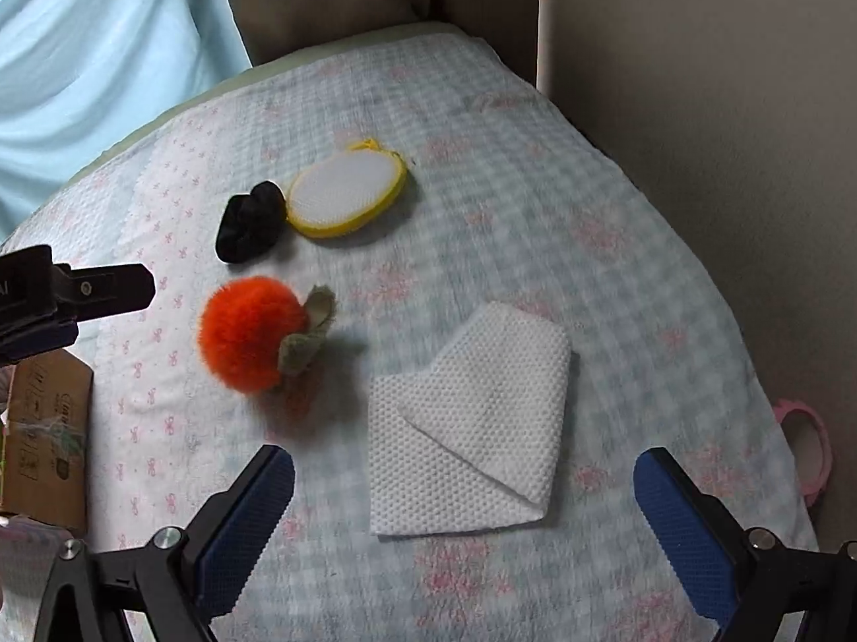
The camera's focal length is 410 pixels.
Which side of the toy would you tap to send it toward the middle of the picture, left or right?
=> left
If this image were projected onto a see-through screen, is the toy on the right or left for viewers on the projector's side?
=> left
